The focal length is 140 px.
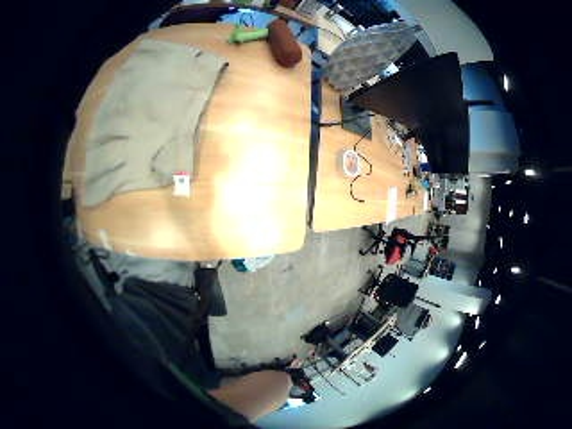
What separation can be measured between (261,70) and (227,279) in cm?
128.1

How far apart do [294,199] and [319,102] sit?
37.2 cm

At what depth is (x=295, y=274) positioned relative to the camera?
1185 millimetres

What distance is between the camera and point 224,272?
3.041 ft

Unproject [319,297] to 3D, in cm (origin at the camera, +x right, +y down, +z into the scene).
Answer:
(34.2, 115.4, 130.9)

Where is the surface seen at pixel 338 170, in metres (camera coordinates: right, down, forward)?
(0.179, -0.089, 0.473)

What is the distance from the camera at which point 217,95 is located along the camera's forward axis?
0.876 feet

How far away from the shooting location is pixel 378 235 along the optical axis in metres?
1.50

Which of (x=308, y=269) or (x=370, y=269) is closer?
(x=308, y=269)

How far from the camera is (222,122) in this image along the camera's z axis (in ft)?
0.92

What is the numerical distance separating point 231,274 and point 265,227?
91.1 centimetres

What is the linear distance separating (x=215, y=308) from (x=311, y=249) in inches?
39.90

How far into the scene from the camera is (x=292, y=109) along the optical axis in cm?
35.7

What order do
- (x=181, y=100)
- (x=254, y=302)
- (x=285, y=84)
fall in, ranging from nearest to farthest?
(x=181, y=100)
(x=285, y=84)
(x=254, y=302)

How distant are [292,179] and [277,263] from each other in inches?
38.77

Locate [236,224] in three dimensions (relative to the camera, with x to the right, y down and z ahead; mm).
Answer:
(-121, 67, 306)

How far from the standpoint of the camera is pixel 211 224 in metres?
0.28

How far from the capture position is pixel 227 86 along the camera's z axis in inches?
10.88

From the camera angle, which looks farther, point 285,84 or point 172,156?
point 285,84

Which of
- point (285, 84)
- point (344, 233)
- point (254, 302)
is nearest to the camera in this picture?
point (285, 84)

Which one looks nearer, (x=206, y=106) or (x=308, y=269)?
(x=206, y=106)

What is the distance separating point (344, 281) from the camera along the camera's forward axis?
1.47m

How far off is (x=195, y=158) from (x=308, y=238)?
1146 mm
